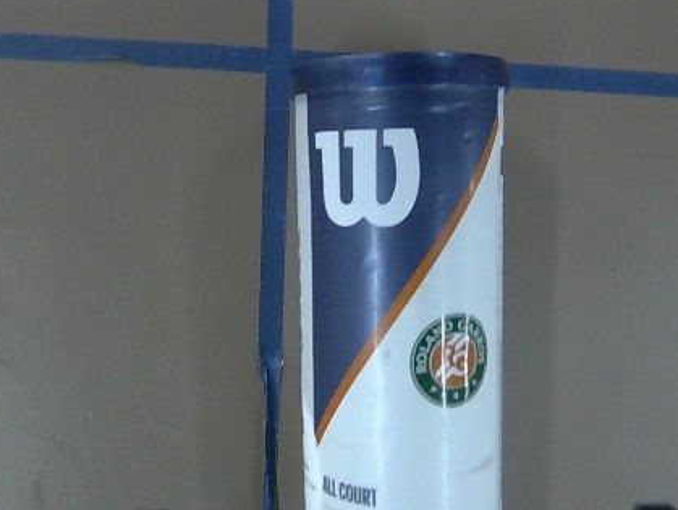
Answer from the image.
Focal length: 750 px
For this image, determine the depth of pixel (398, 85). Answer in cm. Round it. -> 23 cm
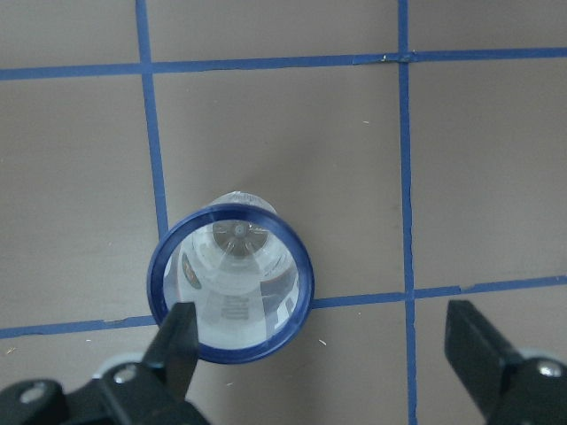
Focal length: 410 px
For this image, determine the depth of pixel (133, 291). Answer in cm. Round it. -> 40 cm
